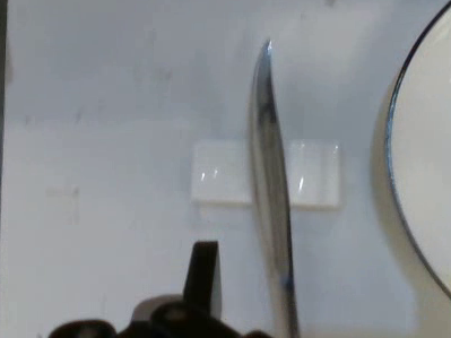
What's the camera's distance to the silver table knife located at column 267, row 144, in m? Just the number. 0.335
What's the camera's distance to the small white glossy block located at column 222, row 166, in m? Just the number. 0.333
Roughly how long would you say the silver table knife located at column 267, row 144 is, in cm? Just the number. 13.3
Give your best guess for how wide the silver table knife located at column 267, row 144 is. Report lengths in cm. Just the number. 1.7
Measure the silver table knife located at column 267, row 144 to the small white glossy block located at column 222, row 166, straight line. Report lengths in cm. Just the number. 2.5
